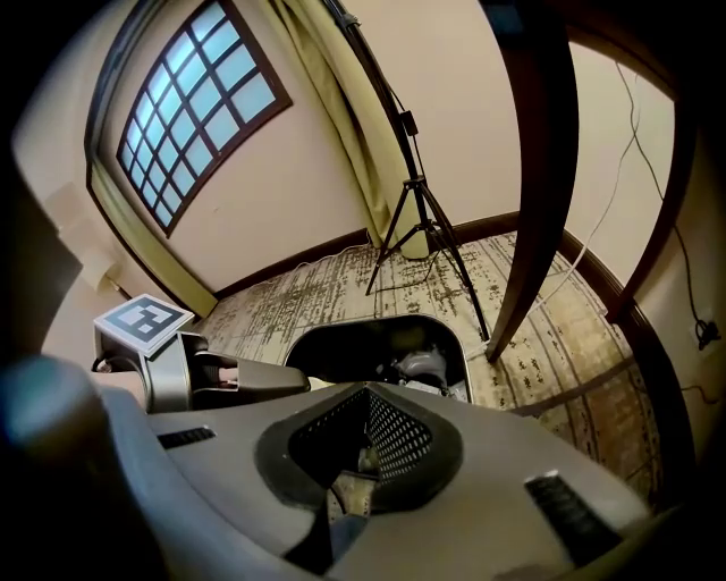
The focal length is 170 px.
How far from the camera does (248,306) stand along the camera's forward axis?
1.20 m

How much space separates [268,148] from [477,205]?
1.12 m

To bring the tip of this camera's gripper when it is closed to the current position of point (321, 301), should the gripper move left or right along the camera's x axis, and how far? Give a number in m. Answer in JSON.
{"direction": "left", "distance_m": 0.218}

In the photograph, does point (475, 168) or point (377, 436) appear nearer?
point (377, 436)

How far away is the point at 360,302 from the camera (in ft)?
2.48

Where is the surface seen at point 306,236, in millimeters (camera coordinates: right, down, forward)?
(-400, -391, 1114)

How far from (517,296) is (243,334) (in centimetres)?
131.4

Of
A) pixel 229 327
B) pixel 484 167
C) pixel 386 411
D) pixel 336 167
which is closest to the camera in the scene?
pixel 386 411

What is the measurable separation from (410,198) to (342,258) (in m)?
0.62

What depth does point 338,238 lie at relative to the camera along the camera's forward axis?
110.6 centimetres

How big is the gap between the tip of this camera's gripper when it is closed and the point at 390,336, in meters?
0.17

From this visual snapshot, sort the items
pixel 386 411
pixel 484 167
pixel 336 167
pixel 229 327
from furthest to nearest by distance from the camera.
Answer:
pixel 229 327 → pixel 336 167 → pixel 484 167 → pixel 386 411

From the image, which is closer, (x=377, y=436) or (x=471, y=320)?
(x=377, y=436)

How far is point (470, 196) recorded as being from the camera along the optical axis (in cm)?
63.5

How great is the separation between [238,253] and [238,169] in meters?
0.69

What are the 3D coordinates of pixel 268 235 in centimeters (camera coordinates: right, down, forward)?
(-70.0, -41.9, 111.0)

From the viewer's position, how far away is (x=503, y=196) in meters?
0.60

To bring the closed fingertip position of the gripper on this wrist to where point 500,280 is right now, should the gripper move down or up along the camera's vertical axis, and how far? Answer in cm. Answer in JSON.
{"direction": "up", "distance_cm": 9.9}

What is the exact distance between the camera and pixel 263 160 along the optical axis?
29.46 inches

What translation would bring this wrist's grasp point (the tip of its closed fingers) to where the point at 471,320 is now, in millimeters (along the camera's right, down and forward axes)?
(351, 35, 390)

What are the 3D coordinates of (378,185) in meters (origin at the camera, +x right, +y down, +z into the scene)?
(0.060, -0.477, 0.682)

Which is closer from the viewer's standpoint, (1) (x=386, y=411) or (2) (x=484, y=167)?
(1) (x=386, y=411)

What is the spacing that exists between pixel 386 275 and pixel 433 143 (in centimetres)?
60.1

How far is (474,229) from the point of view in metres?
0.70

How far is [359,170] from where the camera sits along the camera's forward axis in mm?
658

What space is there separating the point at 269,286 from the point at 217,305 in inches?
39.90

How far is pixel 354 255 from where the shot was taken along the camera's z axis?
1062 mm
